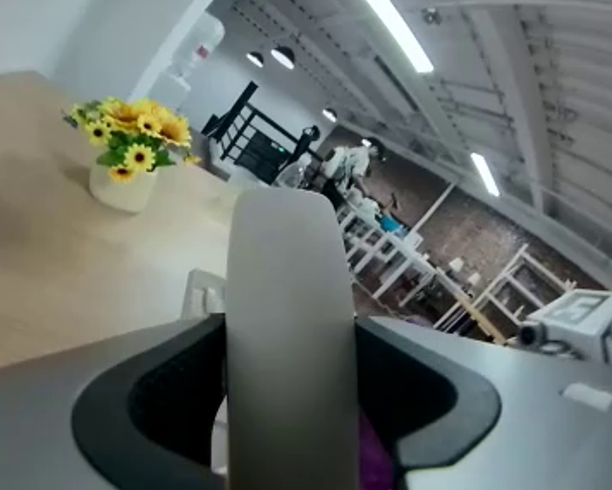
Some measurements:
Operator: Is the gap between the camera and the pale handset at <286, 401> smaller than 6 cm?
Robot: no
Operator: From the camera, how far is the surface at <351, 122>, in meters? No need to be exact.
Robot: roughly 5.20 m
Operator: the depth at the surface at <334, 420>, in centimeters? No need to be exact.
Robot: roughly 10 cm
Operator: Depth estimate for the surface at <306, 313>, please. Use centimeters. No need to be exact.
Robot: roughly 11 cm
